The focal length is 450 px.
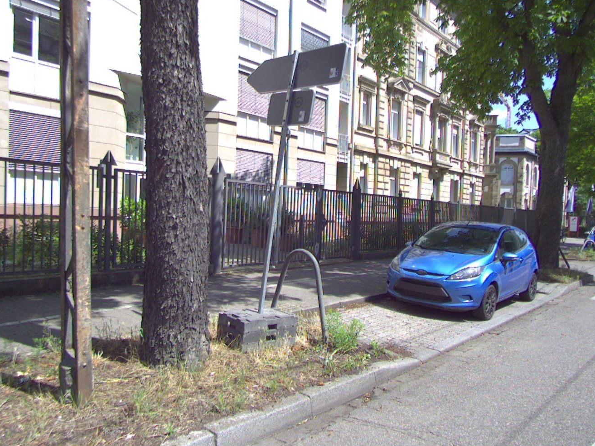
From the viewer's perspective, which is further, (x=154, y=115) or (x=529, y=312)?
(x=529, y=312)

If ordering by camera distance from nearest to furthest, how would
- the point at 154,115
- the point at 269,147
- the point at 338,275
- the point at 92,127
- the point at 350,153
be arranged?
1. the point at 92,127
2. the point at 154,115
3. the point at 338,275
4. the point at 269,147
5. the point at 350,153

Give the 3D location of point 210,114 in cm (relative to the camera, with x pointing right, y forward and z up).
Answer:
(-74, 380, 90)

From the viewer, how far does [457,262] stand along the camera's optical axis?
7.41 m

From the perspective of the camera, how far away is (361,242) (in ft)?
47.4

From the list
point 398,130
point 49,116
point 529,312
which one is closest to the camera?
point 529,312

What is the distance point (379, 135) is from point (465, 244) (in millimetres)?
18145

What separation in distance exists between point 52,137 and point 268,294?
874cm

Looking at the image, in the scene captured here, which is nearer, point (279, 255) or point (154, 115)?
point (154, 115)

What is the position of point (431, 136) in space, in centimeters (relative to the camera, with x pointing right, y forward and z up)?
(874, 3092, 552)

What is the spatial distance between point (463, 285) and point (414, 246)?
4.30ft

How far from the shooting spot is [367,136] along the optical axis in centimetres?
2496

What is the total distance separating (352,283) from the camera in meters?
9.16

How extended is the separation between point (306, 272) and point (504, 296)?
12.9 ft

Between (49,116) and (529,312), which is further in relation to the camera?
(49,116)

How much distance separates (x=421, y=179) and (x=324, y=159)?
1067 centimetres

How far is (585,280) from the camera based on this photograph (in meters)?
12.1

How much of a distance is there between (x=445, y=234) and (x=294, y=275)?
3058 millimetres

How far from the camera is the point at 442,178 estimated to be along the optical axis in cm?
3253

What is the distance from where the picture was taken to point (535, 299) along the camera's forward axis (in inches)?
365

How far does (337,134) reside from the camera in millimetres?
22624

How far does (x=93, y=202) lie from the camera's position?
9.52 feet

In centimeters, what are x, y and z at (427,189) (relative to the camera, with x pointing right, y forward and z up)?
(839, 3069, 211)
